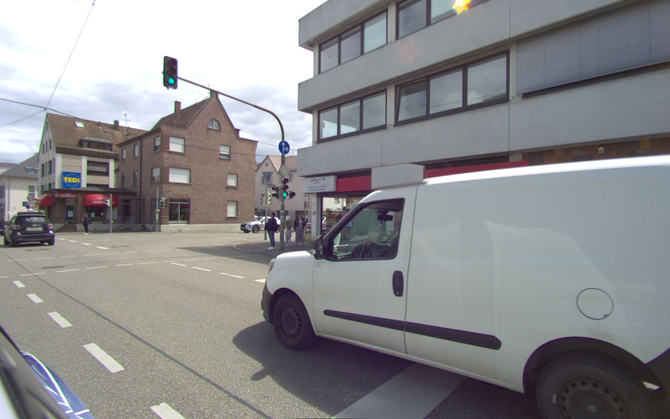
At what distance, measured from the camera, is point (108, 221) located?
35639mm

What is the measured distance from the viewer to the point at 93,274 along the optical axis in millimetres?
8860

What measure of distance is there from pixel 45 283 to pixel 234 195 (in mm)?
31279

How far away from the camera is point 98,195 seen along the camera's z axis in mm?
34690

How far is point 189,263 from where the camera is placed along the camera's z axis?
11053 millimetres

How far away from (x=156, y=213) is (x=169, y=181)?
3.47 meters

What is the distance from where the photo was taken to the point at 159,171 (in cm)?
3371

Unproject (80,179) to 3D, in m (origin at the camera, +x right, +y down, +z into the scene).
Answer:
(-33.39, -3.77, 46.70)

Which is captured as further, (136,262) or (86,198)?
(86,198)

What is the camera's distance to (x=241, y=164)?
39.3 meters

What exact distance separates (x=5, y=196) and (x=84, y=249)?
193ft

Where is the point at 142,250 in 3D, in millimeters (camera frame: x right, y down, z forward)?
(-8642, 1870, 16060)

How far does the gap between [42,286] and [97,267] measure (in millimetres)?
2846

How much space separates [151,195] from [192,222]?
4.70 meters

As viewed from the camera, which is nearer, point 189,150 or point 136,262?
point 136,262

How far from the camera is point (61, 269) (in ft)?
32.4

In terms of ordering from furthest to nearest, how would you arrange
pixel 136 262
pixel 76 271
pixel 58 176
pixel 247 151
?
pixel 58 176 > pixel 247 151 > pixel 136 262 > pixel 76 271

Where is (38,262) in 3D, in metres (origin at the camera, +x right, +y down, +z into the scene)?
(-9.57, 1.74, 11.43)

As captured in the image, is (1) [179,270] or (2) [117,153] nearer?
(1) [179,270]

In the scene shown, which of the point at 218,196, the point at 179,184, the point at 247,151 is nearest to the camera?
the point at 179,184

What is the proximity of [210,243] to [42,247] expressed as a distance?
7818 mm

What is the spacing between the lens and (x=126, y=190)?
3907 cm

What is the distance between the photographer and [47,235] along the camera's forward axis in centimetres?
1647
